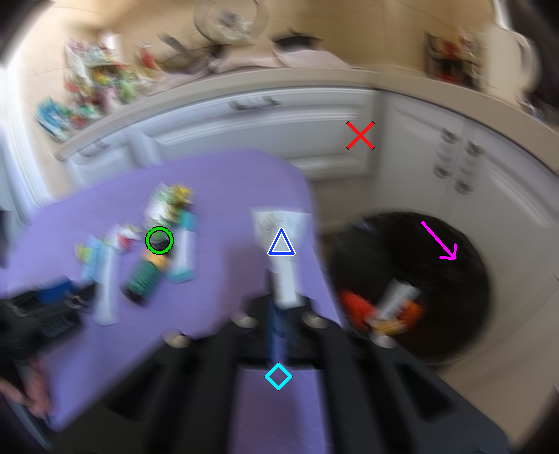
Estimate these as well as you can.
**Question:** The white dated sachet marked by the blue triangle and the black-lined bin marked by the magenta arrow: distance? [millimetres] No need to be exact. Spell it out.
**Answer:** three hundred forty-nine millimetres

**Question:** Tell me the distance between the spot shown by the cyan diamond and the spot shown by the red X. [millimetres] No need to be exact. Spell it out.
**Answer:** seven hundred two millimetres

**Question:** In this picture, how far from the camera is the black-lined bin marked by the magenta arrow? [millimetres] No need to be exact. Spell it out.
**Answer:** two hundred eighty-two millimetres

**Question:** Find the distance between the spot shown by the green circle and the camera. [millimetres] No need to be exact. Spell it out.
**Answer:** one hundred ninety millimetres

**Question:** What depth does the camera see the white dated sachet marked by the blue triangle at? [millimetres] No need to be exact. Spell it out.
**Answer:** one hundred nineteen millimetres

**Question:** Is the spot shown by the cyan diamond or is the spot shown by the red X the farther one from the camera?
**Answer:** the spot shown by the red X

